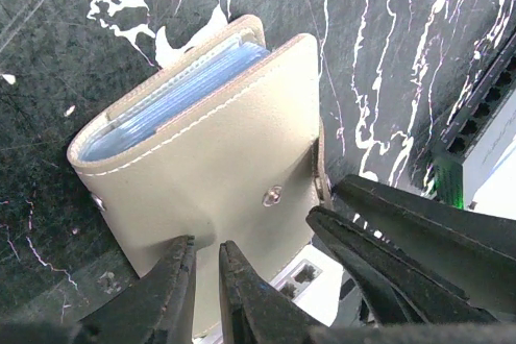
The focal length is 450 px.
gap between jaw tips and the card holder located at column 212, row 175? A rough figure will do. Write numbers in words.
Three centimetres.
